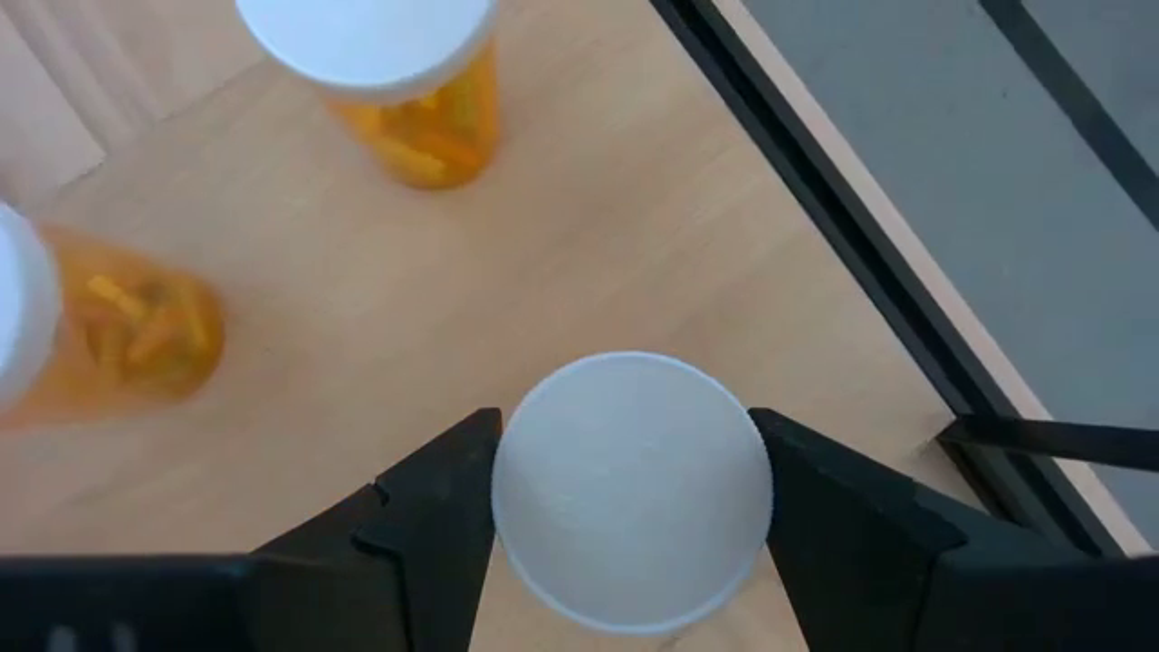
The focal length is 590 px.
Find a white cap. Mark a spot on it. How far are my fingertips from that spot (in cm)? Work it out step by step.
Where the fingertips would meet: at (632, 429), depth: about 10.9 cm
White cap: at (634, 479), depth: about 9.4 cm
Ahead = object depth - fingertip depth = 9.4 - 10.9 = -1.5 cm
Right of the fingertips: about -0.1 cm
Down from the fingertips: about 0.5 cm
Straight-line distance = sqrt(ahead^2 + right^2 + down^2) = sqrt((-1.5)^2 + (-0.1)^2 + 0.5^2) = 1.6 cm
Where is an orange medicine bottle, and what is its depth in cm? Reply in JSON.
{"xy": [395, 55], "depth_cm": 10.1}
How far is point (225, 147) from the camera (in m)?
0.17
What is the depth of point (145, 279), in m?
0.14
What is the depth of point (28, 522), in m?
0.15
